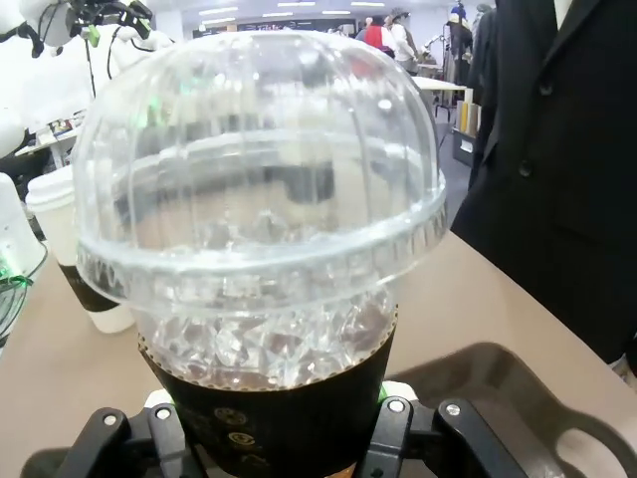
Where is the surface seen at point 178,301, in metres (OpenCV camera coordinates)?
(-0.028, 0.011, 0.068)

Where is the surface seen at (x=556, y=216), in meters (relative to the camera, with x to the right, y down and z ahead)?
(0.285, -0.039, 0.367)

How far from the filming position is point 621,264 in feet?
0.997

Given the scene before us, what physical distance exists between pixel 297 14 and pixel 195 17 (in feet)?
5.683

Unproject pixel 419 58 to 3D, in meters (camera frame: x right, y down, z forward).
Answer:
(1.539, -2.920, 4.859)

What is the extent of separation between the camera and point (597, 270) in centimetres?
33.2

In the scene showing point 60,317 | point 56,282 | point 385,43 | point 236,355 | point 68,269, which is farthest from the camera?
point 385,43

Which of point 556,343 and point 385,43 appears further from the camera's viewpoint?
point 385,43

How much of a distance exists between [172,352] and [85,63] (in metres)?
2.736

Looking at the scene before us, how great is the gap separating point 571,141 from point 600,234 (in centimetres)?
10.9

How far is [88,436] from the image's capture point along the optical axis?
8.0 cm

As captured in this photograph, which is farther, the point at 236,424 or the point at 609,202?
the point at 609,202

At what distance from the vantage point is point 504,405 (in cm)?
23.1

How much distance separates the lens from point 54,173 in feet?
0.877

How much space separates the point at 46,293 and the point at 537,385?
561 millimetres

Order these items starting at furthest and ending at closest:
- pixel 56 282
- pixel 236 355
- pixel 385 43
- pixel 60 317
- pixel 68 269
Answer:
pixel 385 43, pixel 56 282, pixel 60 317, pixel 68 269, pixel 236 355

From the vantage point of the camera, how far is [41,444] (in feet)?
0.673

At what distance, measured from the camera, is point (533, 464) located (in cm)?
18.5

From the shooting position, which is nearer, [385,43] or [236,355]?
[236,355]

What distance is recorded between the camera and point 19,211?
0.647m

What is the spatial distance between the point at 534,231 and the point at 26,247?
39.91 inches

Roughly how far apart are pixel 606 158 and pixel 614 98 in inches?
2.63

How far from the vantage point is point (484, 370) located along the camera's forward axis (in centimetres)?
25.0
